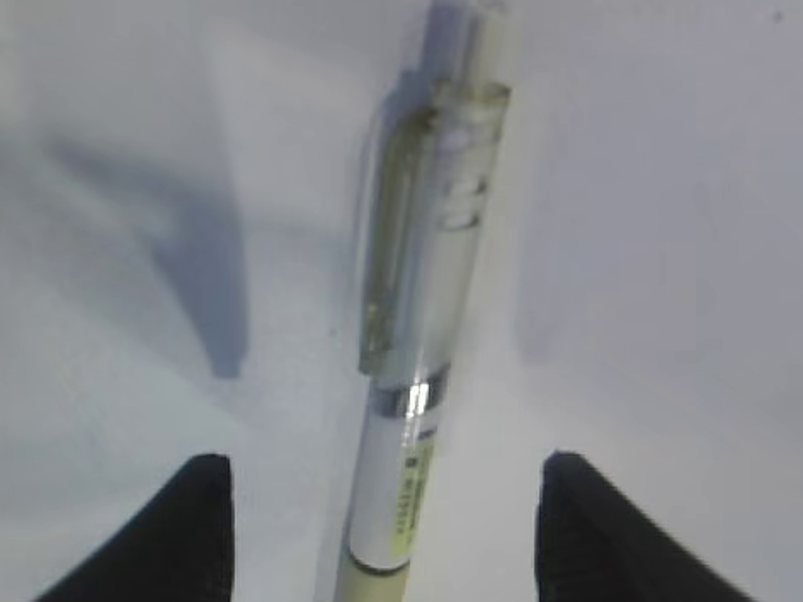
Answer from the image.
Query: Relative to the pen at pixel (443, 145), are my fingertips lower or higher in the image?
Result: The fingertips are lower in the image.
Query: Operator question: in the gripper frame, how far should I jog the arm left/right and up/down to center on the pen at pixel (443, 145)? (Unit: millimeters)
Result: Shift 7 millimeters to the right and 52 millimeters up.
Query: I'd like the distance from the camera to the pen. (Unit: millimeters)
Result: Depth: 111 millimeters.
